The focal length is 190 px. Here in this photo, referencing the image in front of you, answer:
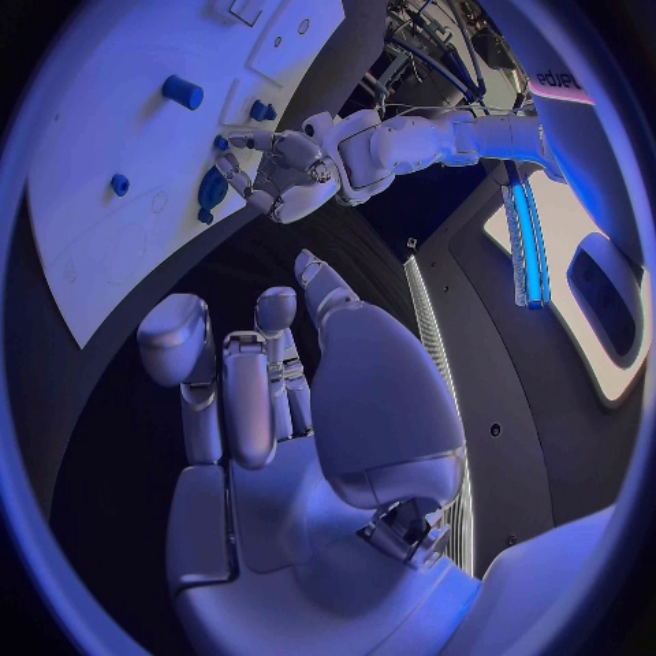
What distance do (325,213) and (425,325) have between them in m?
1.60

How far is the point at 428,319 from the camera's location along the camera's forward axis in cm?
211.5

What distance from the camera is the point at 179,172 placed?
15.1 cm

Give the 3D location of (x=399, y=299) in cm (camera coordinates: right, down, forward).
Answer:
(91.7, -25.9, 208.1)

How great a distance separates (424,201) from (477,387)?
2.46 metres

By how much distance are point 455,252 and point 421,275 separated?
605 mm

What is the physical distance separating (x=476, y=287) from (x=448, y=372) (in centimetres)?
90.3

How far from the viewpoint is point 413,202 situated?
2.55 metres

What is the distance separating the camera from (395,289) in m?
2.13

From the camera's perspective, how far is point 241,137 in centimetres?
18.3

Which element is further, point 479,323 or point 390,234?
point 390,234

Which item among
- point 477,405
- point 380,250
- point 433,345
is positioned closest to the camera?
point 477,405

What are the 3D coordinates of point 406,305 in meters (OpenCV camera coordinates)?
(1.058, -0.219, 2.186)

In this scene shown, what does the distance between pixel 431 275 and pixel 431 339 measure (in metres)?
0.91

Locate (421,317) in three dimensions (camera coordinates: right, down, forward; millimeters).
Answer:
(1299, -98, 2222)

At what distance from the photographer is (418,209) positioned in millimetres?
2595

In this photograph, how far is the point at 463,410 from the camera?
129.0cm

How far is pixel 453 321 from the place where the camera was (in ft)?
5.87

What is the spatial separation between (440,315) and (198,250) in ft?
7.78

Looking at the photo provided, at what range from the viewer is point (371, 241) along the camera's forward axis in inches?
89.23

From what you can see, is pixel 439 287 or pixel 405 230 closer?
pixel 439 287

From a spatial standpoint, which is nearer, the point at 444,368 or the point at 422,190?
the point at 444,368

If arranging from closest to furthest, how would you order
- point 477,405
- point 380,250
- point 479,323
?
point 477,405 < point 479,323 < point 380,250
